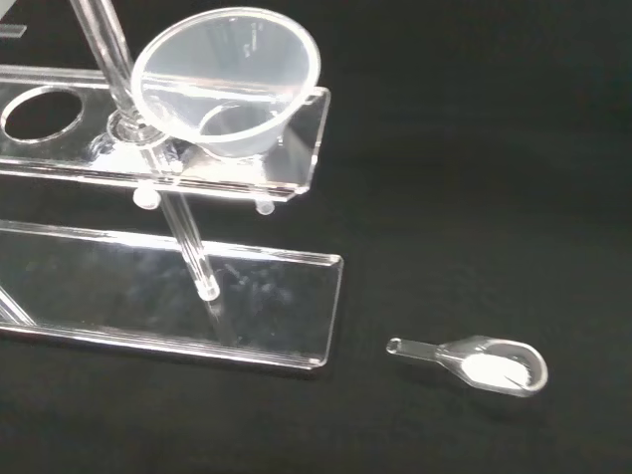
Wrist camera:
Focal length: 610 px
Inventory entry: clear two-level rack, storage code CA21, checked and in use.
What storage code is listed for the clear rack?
CA21
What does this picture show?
A clear plastic rack holding a translucent cup-like piece and a clear rod or tube, with a small clear scoop-shaped item lying beside it on a dark surface.
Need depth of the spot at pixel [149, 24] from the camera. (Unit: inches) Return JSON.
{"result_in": 27.6}
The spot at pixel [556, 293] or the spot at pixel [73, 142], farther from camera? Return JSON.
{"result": "spot at pixel [556, 293]"}
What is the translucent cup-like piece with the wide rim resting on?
It is resting on the upper shelf of the clear rack.
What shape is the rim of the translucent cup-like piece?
Round
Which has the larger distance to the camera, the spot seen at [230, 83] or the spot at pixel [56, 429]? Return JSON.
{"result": "spot at pixel [56, 429]"}
